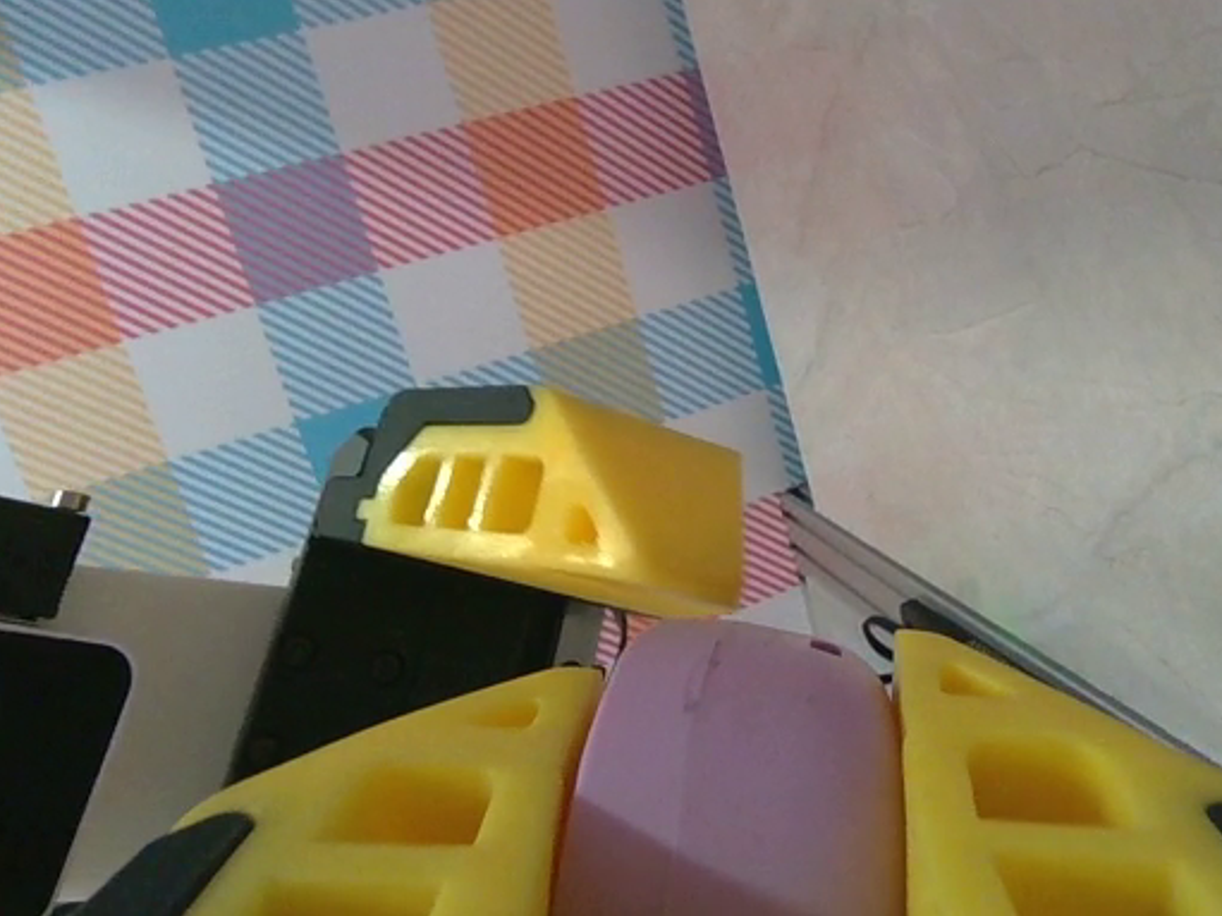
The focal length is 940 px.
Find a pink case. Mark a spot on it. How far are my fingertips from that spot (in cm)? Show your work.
Where the fingertips would meet: pixel (716, 704), depth ~ 9.3 cm
Pink case: pixel (728, 816), depth ~ 6.5 cm
Ahead = object depth - fingertip depth = 6.5 - 9.3 = -2.8 cm
Right of the fingertips ~ 0.0 cm
Down from the fingertips ~ -0.3 cm
Distance = sqrt(ahead**2 + right**2 + down**2) = sqrt((-2.8)**2 + 0.0**2 + (-0.3)**2) = 2.8 cm
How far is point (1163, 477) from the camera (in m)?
0.329
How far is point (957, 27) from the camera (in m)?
0.364
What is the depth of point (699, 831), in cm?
6.4
